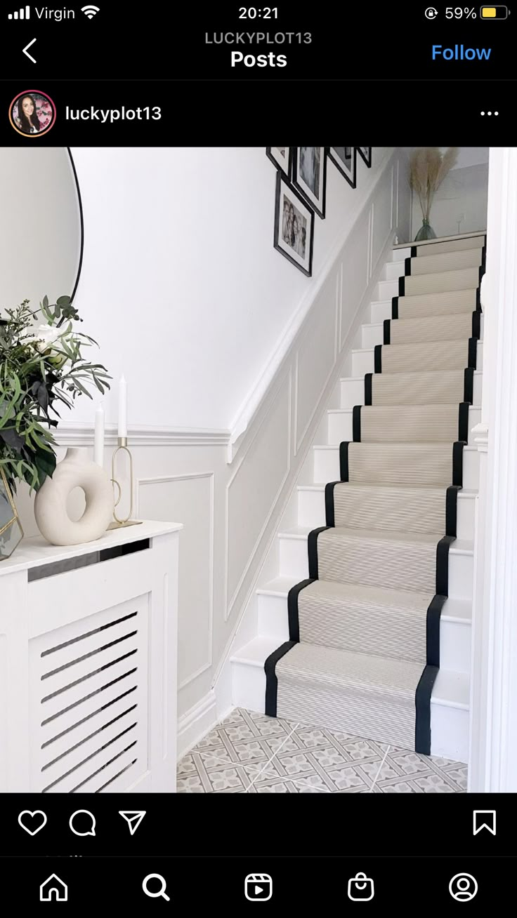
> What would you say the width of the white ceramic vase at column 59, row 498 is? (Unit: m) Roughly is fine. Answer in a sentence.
The real-world width of the white ceramic vase at column 59, row 498 is close to 0.2 metres.
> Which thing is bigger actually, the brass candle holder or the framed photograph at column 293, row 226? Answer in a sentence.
Setting the brass candle holder against the framed photograph at column 293, row 226, the bigger one is the framed photograph.
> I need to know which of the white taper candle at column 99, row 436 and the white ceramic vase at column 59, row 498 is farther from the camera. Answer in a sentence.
Measured from the camera, the farther of the white taper candle at column 99, row 436 and the white ceramic vase at column 59, row 498 is the white taper candle.
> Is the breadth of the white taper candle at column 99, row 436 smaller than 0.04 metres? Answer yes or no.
yes
